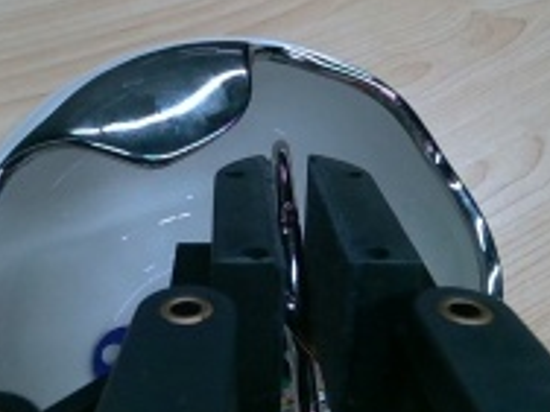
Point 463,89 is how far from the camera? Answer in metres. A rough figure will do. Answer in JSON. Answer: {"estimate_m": 0.31}
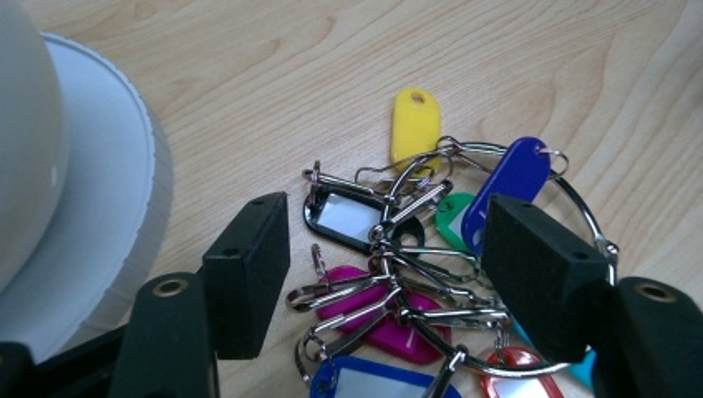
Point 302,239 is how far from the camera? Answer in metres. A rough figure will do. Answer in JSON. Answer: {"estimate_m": 0.13}
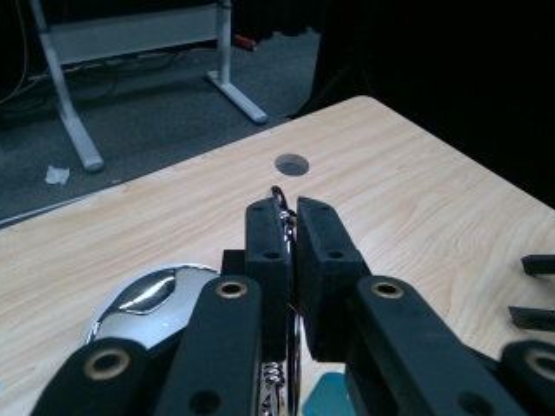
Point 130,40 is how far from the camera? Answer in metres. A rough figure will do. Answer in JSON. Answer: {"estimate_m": 1.49}
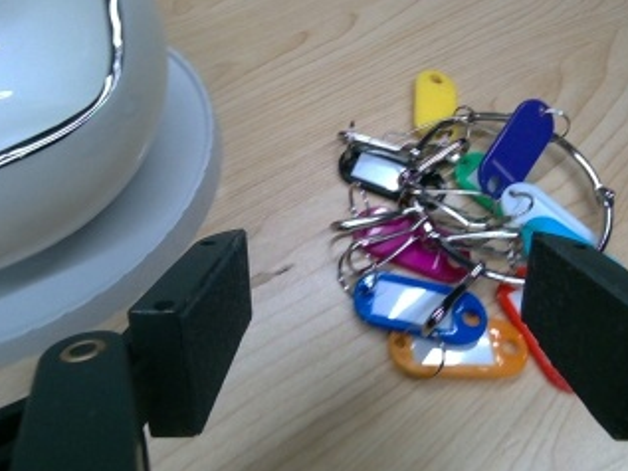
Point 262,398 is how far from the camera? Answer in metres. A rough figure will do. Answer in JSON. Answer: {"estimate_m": 0.14}
